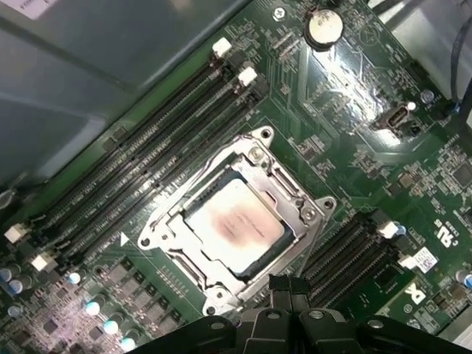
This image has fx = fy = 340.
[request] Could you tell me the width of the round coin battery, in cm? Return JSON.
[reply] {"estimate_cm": 2.3}
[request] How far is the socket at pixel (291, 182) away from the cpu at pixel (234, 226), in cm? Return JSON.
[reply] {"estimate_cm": 4.2}
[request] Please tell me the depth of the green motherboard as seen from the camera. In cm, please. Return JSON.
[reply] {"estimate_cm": 20.4}
